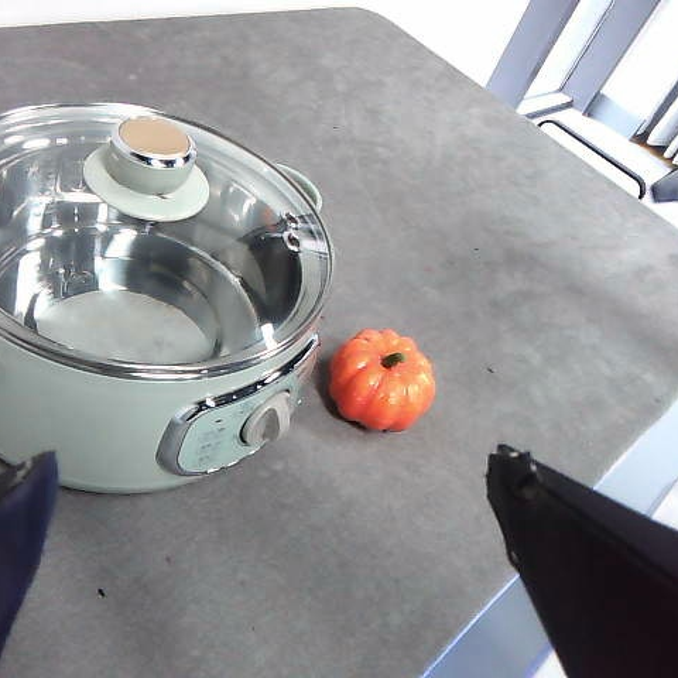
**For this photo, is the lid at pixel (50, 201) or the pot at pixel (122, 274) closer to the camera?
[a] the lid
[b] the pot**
[a]

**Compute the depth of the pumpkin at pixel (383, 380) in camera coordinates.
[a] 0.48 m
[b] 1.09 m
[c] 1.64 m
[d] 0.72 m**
[a]

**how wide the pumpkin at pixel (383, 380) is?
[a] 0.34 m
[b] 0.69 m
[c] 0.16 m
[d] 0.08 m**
[d]

